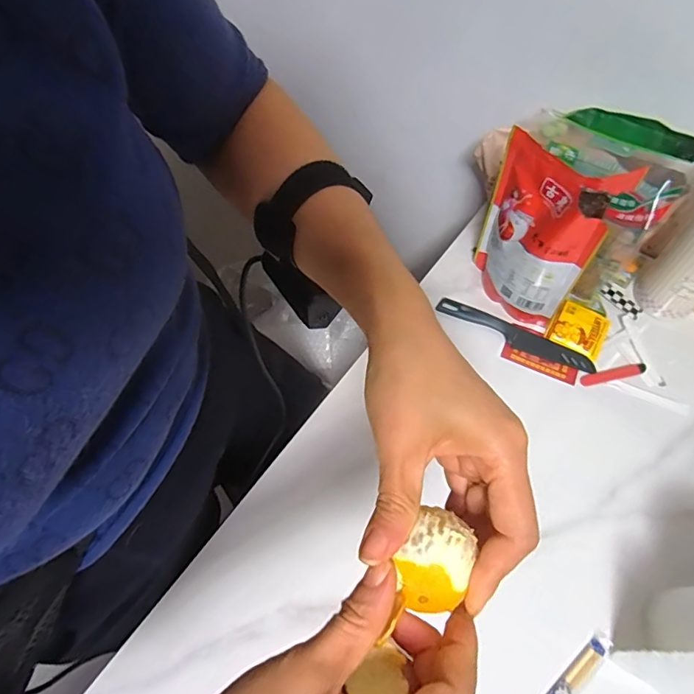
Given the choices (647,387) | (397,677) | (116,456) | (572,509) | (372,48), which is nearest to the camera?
(397,677)

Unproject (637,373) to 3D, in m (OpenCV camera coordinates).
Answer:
(0.341, 0.030, 0.564)

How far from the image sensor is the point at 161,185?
0.203m

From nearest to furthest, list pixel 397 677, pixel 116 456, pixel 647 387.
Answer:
1. pixel 397 677
2. pixel 116 456
3. pixel 647 387

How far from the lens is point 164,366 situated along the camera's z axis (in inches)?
11.14

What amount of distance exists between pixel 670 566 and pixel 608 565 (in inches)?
2.22

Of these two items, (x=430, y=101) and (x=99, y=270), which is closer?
(x=99, y=270)

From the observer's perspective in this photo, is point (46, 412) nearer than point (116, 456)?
Yes

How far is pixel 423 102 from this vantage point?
700 millimetres

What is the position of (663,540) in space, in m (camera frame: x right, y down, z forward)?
(0.313, 0.190, 0.486)

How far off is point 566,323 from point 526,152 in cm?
22.6

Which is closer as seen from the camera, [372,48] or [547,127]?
[547,127]

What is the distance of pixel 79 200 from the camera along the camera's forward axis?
0.547ft

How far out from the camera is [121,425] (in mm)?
266

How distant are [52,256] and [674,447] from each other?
600mm

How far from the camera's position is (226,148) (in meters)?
0.301

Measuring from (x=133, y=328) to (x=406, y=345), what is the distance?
0.117m

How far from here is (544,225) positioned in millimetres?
484

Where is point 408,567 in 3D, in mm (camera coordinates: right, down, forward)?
(27, 94, 216)

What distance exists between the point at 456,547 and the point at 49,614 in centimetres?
24.9

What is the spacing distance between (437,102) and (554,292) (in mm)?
344

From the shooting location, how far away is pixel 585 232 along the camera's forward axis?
453mm

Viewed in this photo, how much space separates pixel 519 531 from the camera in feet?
0.675
